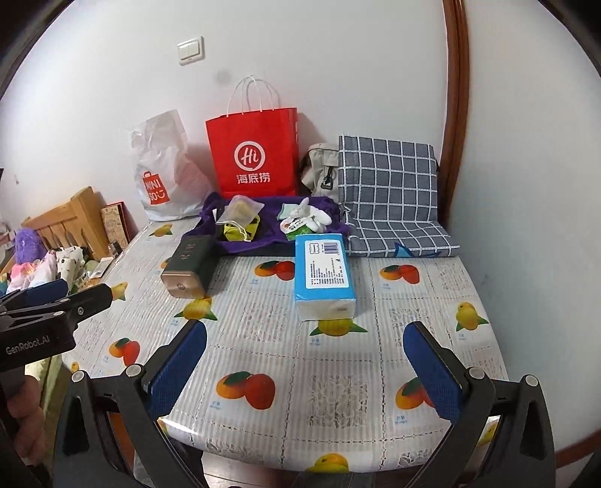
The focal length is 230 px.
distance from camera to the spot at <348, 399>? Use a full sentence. The distance from the camera to the spot at <348, 399> is 0.258 meters.
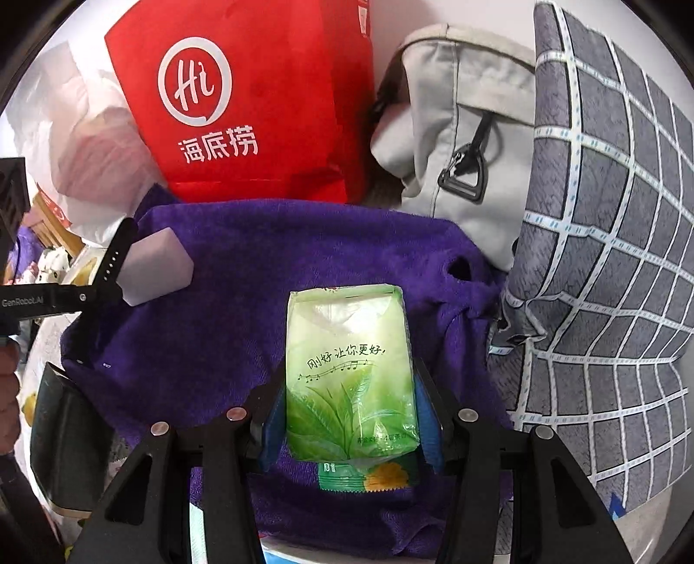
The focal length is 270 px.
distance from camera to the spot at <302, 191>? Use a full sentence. The distance from the camera to the spot at <302, 191> is 0.209 meters.
